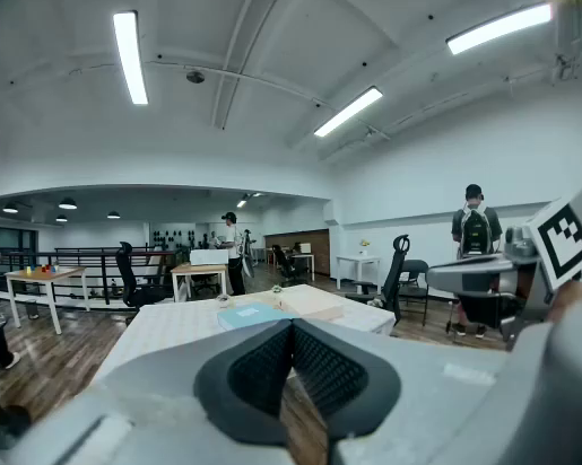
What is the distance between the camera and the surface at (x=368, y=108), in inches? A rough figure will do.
Close to 90 inches.
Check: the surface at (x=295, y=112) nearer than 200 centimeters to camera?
No.
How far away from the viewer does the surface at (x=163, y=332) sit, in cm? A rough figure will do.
56 centimeters or so.
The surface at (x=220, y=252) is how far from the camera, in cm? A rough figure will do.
267 centimeters, roughly.
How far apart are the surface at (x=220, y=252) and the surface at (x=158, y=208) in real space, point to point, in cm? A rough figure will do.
Just about 408 centimeters.
